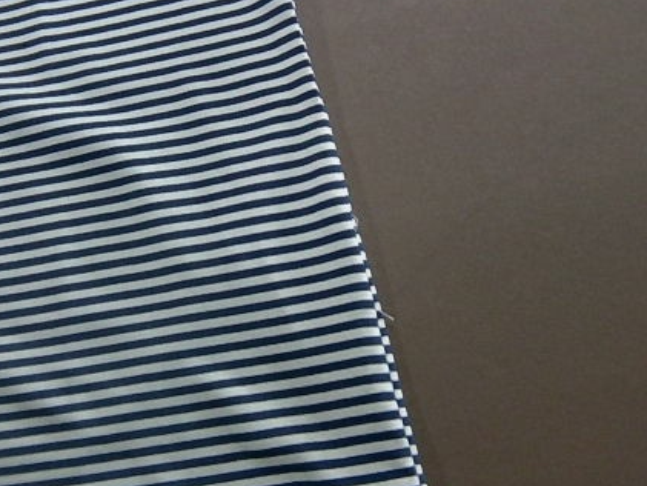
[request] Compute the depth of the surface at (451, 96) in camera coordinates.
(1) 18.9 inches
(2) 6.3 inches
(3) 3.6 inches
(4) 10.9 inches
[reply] 4
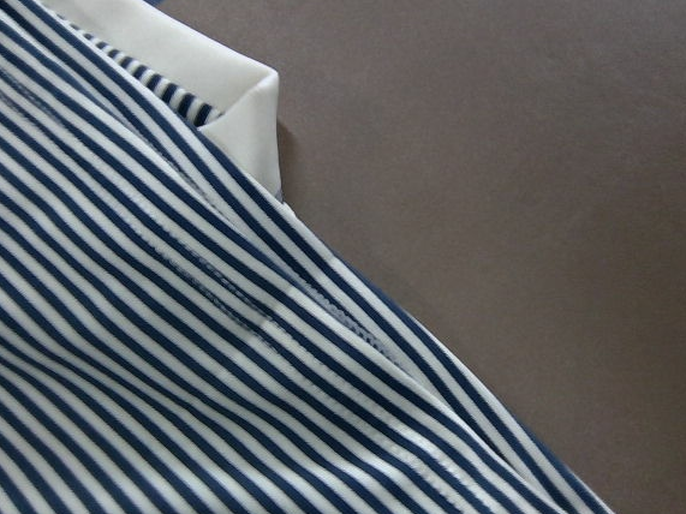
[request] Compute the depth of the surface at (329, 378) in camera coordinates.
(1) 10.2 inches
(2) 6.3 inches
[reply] 2
